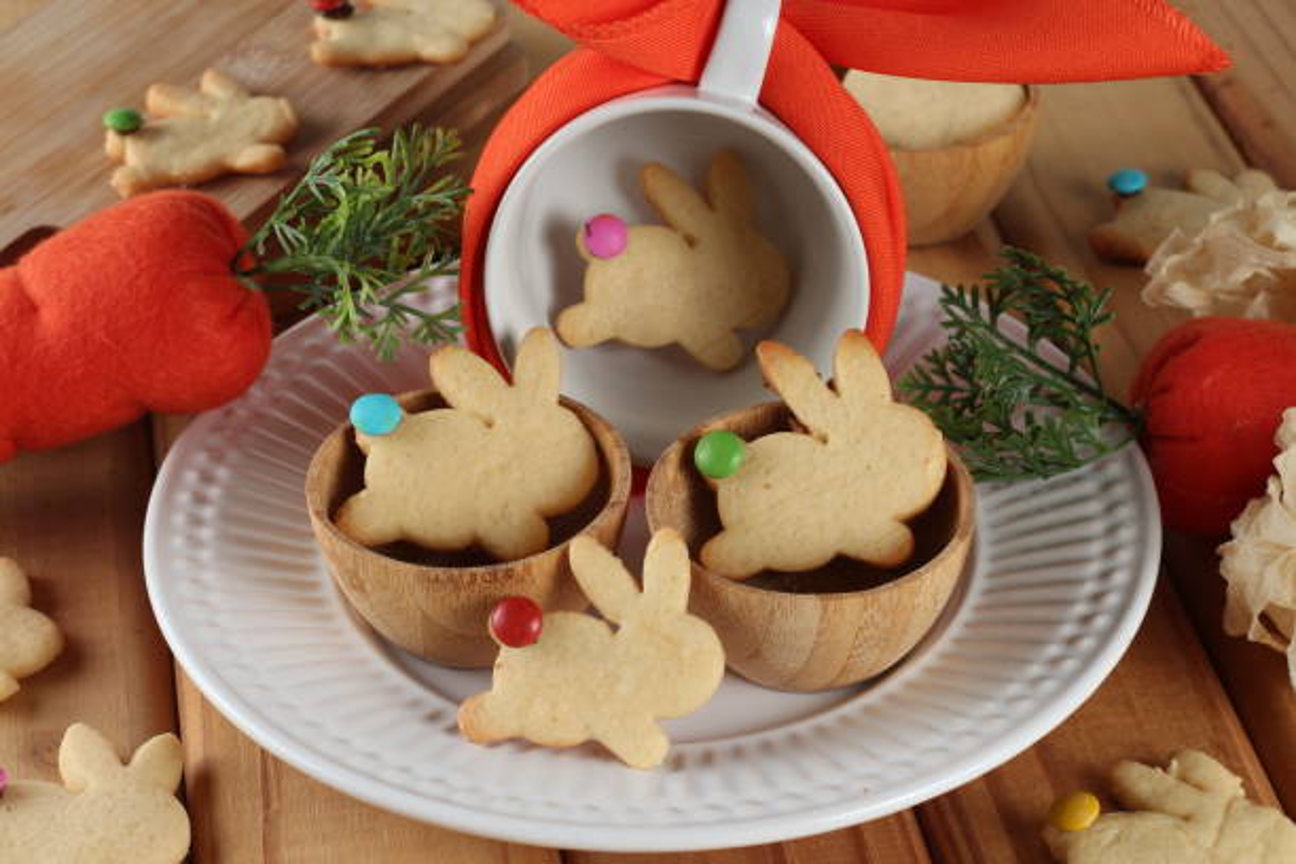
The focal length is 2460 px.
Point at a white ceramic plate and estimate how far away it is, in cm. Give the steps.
Position in the image: (721, 752)
Endpoints: (153, 600), (1102, 676)
Apparent size = √((1102 − 153)² + (676 − 600)²) = 952 px
Actual size ≈ 24.0 cm
Depth = focal length × actual size / apparent size = 2460 × 24.0 / 952 = 62.0 cm
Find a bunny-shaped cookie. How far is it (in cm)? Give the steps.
Position in the image: (606, 661)
Endpoints: (477, 742), (687, 604)
Apparent size = √((687 − 477)² + (742 − 604)²) = 251 px
Actual size ≈ 6.0 cm
Depth = focal length × actual size / apparent size = 2460 × 6.0 / 251 = 58.8 cm
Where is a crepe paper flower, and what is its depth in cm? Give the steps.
Position in the image: (1267, 558)
Endpoints: (1284, 411), (1292, 687)
Apparent size = √((1292 − 1284)² + (687 − 411)²) = 276 px
Actual size ≈ 6.9 cm
Depth = focal length × actual size / apparent size = 2460 × 6.9 / 276 = 61.5 cm
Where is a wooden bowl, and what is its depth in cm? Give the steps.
Position in the image: (824, 598)
Endpoints: (651, 522), (934, 619)
Apparent size = √((934 − 651)² + (619 − 522)²) = 299 px
Actual size ≈ 7.4 cm
Depth = focal length × actual size / apparent size = 2460 × 7.4 / 299 = 60.9 cm
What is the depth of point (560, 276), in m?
0.699
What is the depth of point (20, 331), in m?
0.648
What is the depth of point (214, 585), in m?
0.636
